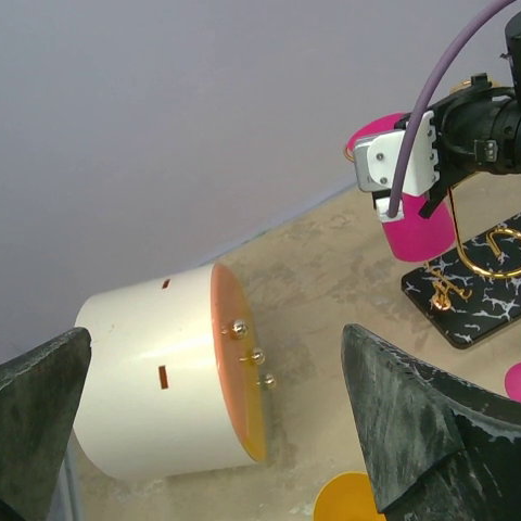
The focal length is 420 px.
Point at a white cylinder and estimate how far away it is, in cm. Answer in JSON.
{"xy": [156, 380], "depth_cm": 41.3}
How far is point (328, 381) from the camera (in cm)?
61.5
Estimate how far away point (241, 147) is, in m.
0.701
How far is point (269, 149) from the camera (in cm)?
72.6
